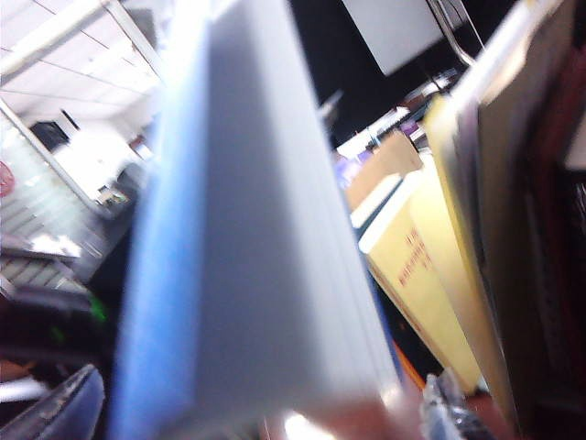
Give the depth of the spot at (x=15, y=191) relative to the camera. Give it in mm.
Approximately 2158 millimeters
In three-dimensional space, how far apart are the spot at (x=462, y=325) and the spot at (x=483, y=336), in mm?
Approximately 18 millimeters
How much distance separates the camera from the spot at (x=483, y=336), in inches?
Approximately 12.9 inches
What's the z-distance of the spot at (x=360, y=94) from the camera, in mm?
Approximately 1051 millimeters
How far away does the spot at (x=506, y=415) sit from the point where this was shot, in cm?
Approximately 37.4 centimeters
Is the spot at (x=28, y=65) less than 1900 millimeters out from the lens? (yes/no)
No
